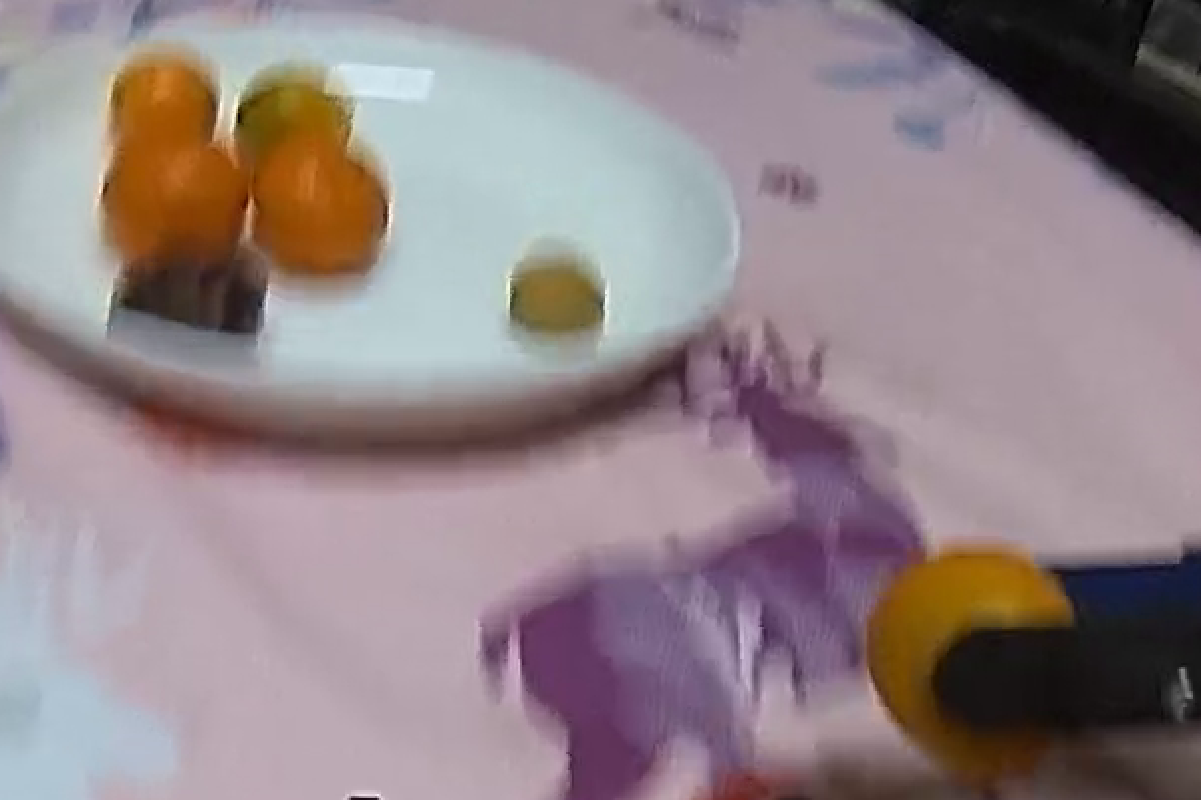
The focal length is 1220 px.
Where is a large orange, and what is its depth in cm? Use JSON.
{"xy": [318, 193], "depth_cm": 34.4}
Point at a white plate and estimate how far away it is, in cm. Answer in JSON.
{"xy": [495, 147], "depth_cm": 45.0}
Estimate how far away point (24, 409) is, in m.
0.297
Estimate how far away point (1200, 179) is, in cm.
105.6
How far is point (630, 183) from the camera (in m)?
0.434
